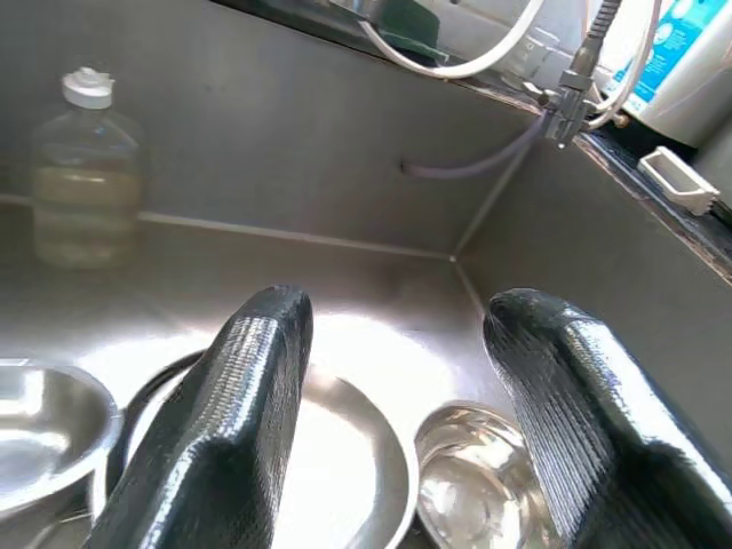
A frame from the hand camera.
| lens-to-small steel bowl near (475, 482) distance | 0.381 metres |
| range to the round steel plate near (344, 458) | 0.351 metres |
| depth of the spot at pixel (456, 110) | 0.470 metres |
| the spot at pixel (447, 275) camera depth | 0.605 metres |
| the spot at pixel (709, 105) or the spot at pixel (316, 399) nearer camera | the spot at pixel (316, 399) |
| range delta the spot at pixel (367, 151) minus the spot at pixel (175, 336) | 0.089 metres |
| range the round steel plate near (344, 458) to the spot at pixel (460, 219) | 0.339 metres |
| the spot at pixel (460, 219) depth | 0.580 metres |
